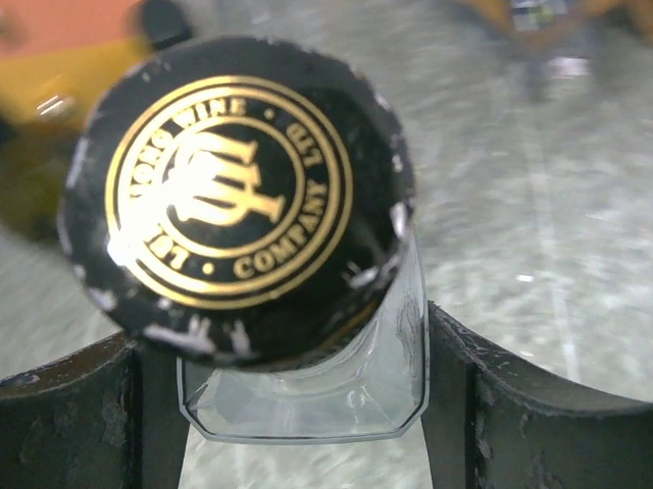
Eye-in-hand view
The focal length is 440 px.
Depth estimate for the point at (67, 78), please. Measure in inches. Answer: 11.9 in
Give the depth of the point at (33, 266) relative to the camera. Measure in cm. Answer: 42.0 cm
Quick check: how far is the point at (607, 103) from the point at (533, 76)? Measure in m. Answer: 0.082 m
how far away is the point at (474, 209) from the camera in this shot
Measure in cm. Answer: 42.7 cm
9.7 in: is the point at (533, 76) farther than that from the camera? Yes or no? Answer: yes
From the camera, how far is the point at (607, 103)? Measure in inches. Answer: 18.2 in
